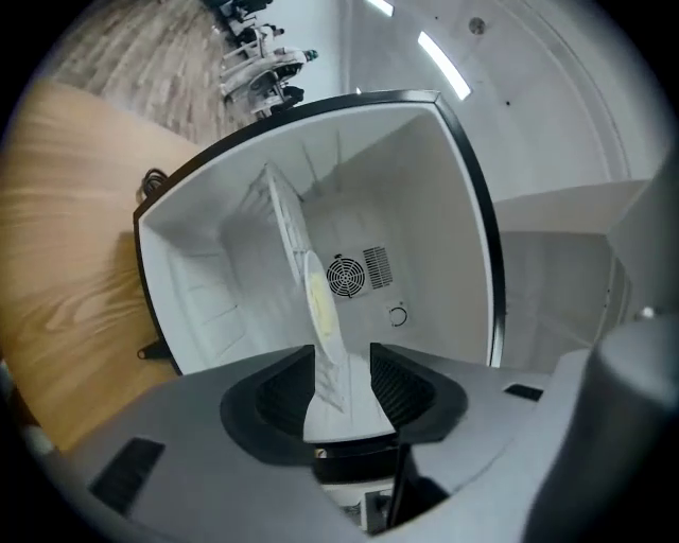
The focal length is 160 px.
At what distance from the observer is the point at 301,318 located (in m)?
0.333

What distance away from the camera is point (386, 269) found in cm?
33.3

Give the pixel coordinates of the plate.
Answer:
(317, 309)

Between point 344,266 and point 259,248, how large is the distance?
0.184 meters

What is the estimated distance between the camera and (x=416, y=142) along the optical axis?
149 mm

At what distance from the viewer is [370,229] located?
0.325m

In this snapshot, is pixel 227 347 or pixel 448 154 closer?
pixel 448 154

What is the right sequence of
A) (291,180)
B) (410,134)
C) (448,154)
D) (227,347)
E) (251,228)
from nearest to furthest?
1. (448,154)
2. (410,134)
3. (291,180)
4. (227,347)
5. (251,228)

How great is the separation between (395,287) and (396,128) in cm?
28.4

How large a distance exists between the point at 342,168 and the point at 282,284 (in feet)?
0.813

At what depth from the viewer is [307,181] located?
0.746ft

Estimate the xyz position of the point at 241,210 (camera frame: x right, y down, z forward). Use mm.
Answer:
(-168, -100, 235)

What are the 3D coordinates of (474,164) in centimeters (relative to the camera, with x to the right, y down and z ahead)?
(13.5, -10.6, 11.6)

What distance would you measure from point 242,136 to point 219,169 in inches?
1.69

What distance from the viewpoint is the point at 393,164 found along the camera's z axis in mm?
223

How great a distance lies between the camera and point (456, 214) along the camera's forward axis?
0.147m

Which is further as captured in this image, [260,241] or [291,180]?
[260,241]

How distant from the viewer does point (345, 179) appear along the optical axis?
25.3 cm
